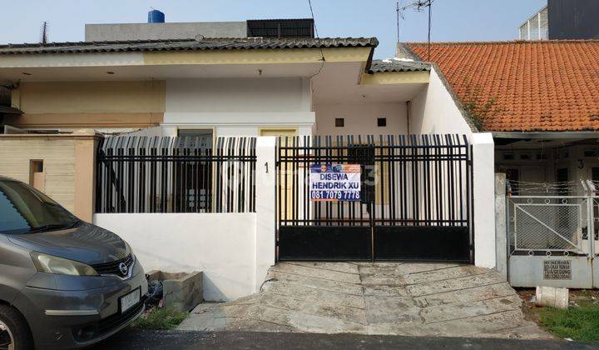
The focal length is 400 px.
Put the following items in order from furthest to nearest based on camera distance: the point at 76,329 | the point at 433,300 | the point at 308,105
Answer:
1. the point at 308,105
2. the point at 433,300
3. the point at 76,329

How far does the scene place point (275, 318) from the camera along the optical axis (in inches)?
193

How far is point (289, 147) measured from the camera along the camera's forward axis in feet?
21.7

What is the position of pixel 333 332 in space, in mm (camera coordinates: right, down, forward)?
(391, 1827, 4598)

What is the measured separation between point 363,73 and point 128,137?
18.3 feet

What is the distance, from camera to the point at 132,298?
418cm

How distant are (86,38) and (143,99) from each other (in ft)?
26.8

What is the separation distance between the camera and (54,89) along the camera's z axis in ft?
31.7

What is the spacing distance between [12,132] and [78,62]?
7.09 ft

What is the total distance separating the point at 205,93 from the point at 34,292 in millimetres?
6662

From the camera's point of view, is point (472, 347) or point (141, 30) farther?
point (141, 30)

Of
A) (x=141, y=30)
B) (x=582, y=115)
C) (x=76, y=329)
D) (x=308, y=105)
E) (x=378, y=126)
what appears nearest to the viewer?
(x=76, y=329)

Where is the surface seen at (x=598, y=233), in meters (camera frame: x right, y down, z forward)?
(5.63, 1.10, 7.47)

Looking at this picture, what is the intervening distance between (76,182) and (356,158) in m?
4.73

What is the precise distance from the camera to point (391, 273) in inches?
239

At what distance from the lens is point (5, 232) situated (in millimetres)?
3758

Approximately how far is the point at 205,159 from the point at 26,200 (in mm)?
2717

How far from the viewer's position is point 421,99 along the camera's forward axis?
10.5m

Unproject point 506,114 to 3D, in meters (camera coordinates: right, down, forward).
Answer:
(4.16, -1.21, 7.98)

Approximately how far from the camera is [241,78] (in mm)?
9430

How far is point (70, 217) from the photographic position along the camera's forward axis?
4902 mm

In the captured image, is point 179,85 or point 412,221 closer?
point 412,221

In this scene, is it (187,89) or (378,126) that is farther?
(378,126)
